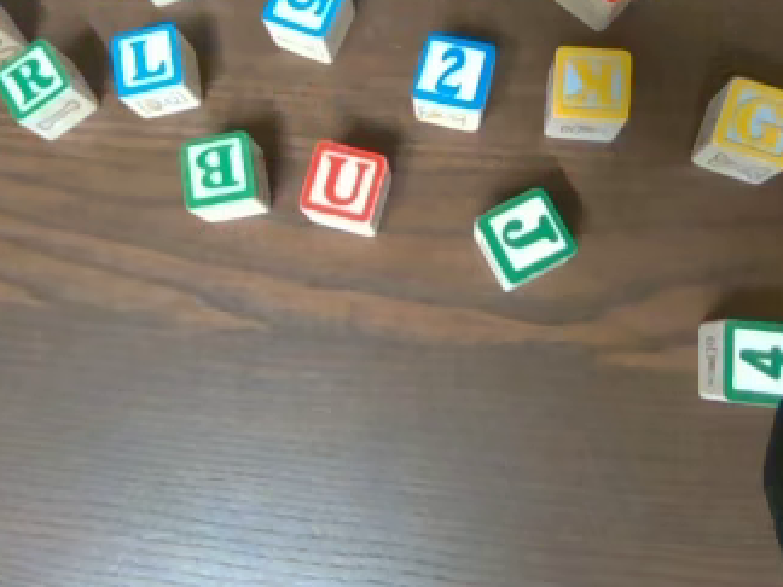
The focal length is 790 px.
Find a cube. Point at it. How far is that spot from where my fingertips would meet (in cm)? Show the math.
Where the fingertips would meet: at (341, 489), depth ≈ 9.5 cm
Cube: at (755, 112), depth ≈ 30.7 cm
Forward = object depth - fingertip depth = 30.7 - 9.5 = 21.2 cm
Right of the fingertips ≈ 16.2 cm
Down from the fingertips ≈ -7.0 cm
Distance = √(forward² + right² + down²) = √(21.2² + 16.2² + (-7.0)²) = 27.6 cm
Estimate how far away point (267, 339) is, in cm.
34.5
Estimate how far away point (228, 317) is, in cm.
34.9
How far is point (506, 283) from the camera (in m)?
0.31
